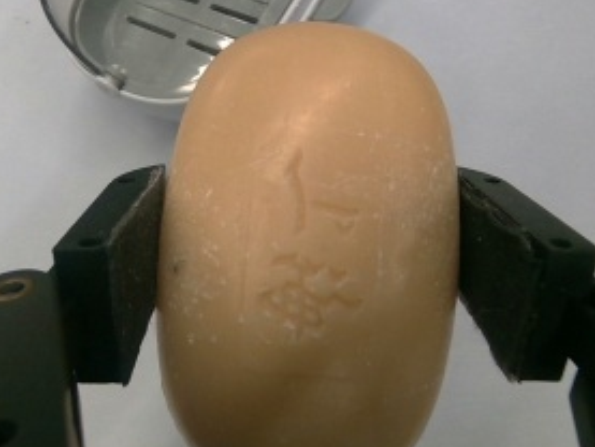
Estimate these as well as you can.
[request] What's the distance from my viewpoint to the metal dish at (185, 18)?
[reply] Close to 0.171 m.
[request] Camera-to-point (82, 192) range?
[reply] 0.194 m from the camera.
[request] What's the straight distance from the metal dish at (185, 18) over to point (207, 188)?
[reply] Estimated: 0.120 m.
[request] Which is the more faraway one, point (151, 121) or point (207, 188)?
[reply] The more distant is point (151, 121).
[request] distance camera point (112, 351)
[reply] Point (112, 351) sits about 0.073 m away.
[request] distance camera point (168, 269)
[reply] The camera is 0.081 m from point (168, 269).
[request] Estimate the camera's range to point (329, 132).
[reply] Looks like 0.078 m.
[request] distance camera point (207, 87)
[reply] 0.087 m.
